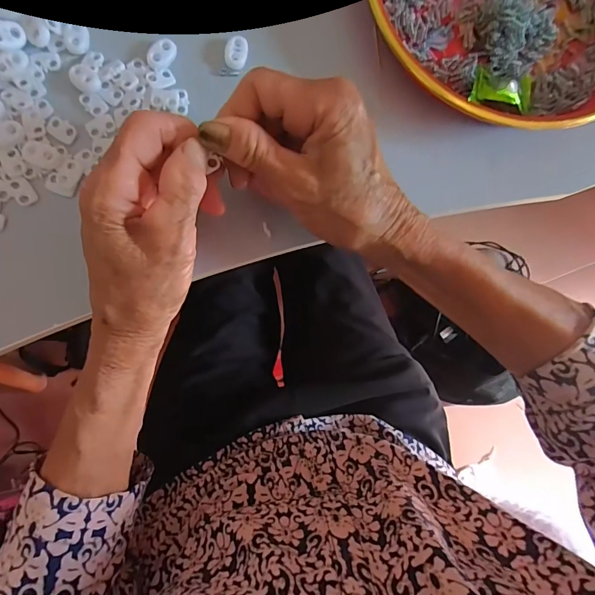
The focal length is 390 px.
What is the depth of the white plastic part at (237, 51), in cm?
26.6
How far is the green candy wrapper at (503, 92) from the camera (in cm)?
26.9
